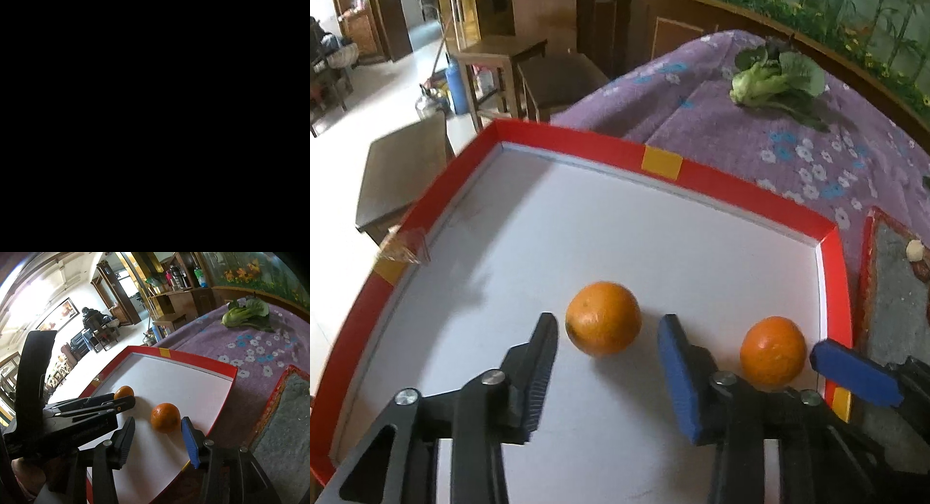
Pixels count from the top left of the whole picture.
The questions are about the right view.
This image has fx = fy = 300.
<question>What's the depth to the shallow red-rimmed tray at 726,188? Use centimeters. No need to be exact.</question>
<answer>Approx. 18 centimetres</answer>
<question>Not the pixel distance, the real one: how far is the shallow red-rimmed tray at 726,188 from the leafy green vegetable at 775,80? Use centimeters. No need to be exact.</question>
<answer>Approx. 24 centimetres</answer>
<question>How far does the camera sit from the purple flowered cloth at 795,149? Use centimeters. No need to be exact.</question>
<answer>Approx. 28 centimetres</answer>
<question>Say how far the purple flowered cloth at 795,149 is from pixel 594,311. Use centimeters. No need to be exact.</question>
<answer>Approx. 29 centimetres</answer>
